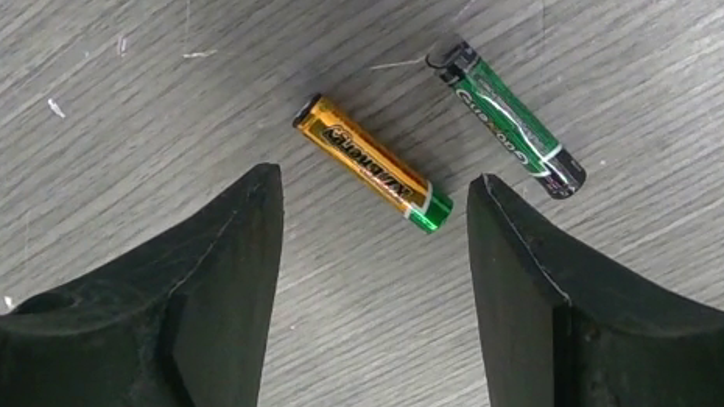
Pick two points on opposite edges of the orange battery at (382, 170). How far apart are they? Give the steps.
True size ≈ 4.4 cm
Edge pixels: (304, 106), (443, 221)
Size in pixels = √((443 − 304)² + (221 − 106)²) = 180 px
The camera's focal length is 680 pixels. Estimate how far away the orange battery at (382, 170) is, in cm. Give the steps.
Distance = focal length × true size / size in pixels = 680 × 4.4 / 180 = 16.6 cm
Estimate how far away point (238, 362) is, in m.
0.107
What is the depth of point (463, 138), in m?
0.163
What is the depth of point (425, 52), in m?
0.157
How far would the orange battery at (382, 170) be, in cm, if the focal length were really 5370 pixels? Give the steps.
Distance = focal length × true size / size in pixels = 5370 × 4.4 / 180 = 131.3 cm
